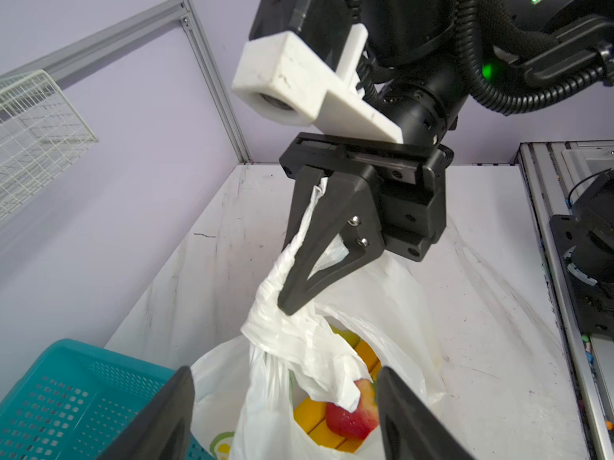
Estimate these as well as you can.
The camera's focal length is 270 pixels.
**What distance separates the spot at (x=521, y=403) from the camera?**
Estimated at 0.341 m.

**In terms of distance from the camera, does the spot at (x=202, y=246) exceed the spot at (x=313, y=323)? (yes/no)**
Yes.

**which is nearer, the spot at (x=111, y=450) or the spot at (x=495, y=369)**
The nearer one is the spot at (x=111, y=450).

